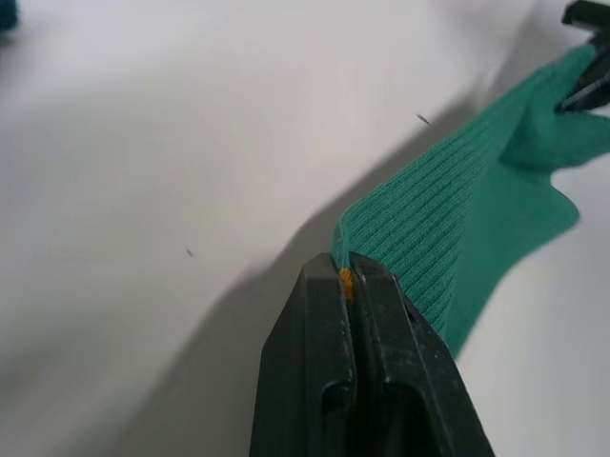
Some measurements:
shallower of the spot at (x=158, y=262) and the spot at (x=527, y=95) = the spot at (x=158, y=262)
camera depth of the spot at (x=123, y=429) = 8 cm
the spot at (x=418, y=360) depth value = 6 cm
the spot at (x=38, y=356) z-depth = 8 cm
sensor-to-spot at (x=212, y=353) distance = 10 cm
